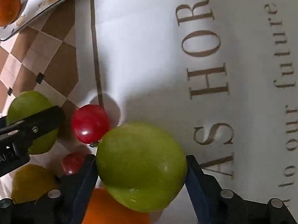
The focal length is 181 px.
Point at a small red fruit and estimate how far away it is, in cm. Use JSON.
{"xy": [90, 122], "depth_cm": 13.1}
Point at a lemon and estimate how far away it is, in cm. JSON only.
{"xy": [32, 183], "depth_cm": 15.0}
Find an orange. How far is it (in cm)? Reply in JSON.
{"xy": [113, 223], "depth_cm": 11.0}
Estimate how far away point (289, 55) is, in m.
0.092
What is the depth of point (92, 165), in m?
0.105
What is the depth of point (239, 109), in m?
0.112
